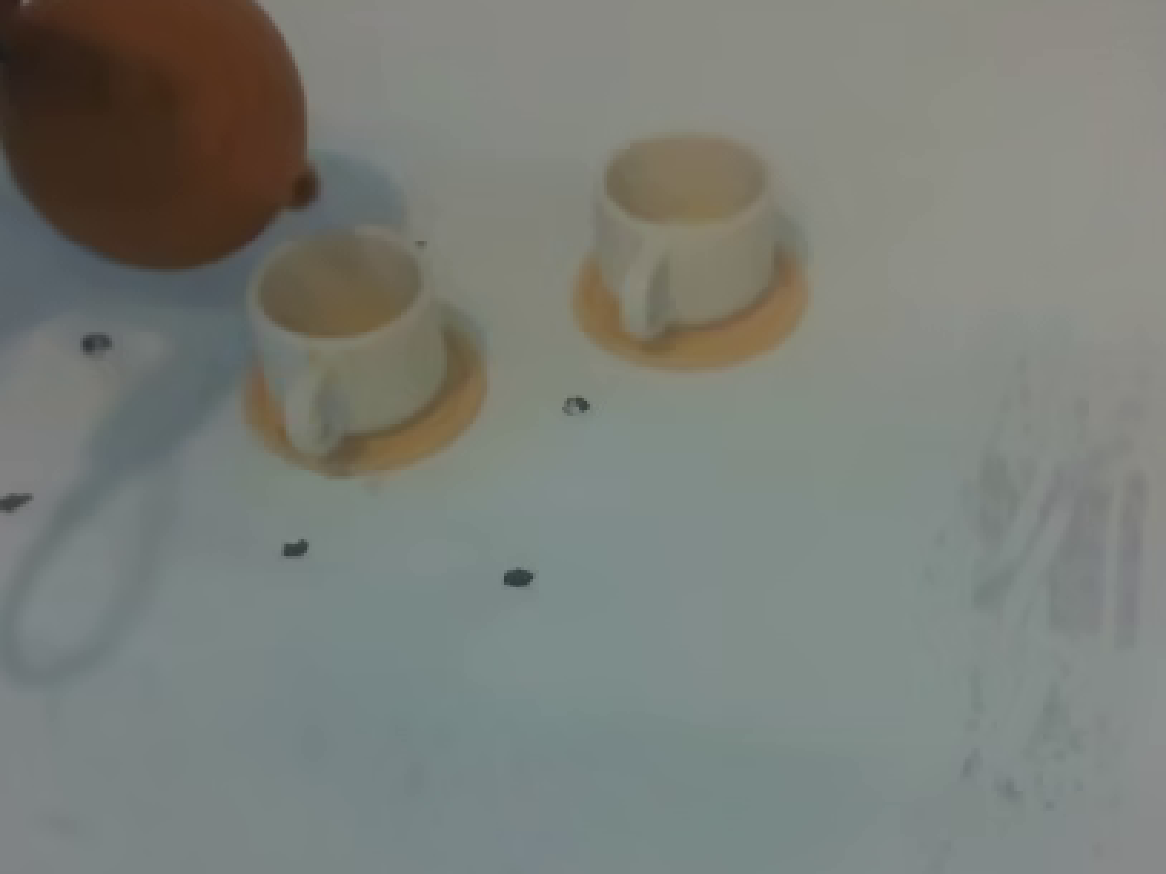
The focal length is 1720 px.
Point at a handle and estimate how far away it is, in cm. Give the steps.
Location: (643, 316)
Opposite edges: (643, 245), (643, 339)
Size in the image = 339 - 245 = 94 px
True size ≈ 2.9 cm
Depth = focal length × true size / size in the image = 1720 × 2.9 / 94 = 53.1 cm
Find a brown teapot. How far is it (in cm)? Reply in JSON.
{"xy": [153, 124], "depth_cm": 48.6}
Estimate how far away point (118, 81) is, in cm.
47.9
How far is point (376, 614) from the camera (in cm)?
47.9
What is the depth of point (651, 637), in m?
0.465
